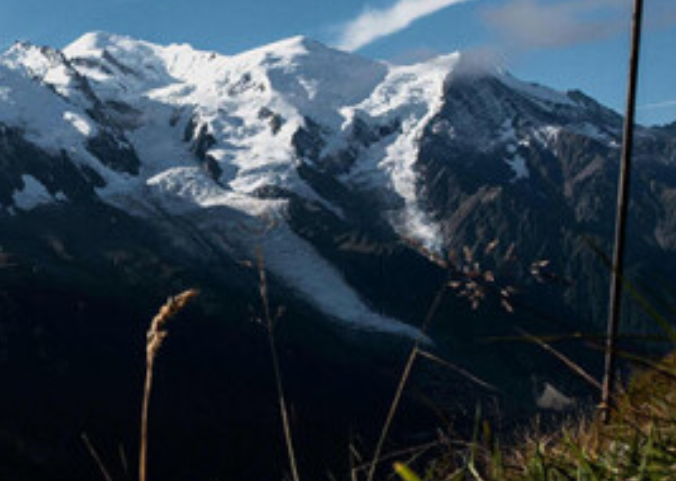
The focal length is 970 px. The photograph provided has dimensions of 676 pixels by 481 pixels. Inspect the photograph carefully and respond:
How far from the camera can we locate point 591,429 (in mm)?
4838

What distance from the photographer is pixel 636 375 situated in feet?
22.4

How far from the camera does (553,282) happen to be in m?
3.46

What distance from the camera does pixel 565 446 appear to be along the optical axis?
408 cm

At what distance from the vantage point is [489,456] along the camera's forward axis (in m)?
3.91

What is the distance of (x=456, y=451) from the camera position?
4244 millimetres

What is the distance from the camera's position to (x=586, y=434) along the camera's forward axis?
471cm

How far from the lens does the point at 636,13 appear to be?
19.0 ft

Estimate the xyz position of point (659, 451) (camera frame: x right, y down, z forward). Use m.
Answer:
(0.96, 0.65, 3.17)

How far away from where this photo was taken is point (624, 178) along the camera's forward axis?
5.66m
